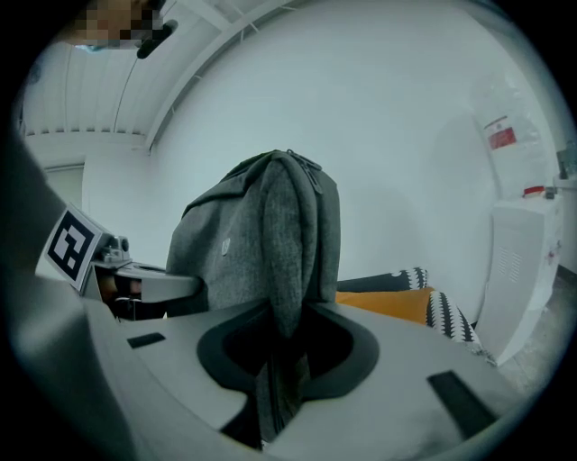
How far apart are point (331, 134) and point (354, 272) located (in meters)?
0.65

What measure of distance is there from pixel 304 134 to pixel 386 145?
1.220 ft

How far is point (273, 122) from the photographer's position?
622 millimetres

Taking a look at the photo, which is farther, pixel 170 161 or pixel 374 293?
pixel 170 161

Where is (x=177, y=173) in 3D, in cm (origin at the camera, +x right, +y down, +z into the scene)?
(-118.0, -59.4, 112.9)

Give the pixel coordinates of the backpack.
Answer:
[257,239]

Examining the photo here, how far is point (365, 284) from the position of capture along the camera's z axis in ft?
1.79

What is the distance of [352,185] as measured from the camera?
21.12 inches

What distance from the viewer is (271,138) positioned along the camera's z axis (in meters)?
0.65

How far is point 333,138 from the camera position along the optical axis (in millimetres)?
526

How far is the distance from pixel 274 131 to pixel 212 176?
57.1cm

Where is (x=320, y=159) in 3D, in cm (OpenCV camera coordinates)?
(14.0, -31.9, 57.1)

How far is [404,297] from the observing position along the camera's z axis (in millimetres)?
341

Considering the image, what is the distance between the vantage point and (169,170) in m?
1.21

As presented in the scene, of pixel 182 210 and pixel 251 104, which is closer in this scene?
pixel 251 104

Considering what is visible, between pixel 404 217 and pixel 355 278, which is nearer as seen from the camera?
pixel 404 217

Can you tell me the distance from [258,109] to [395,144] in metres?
0.75

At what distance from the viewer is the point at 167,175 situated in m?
1.25
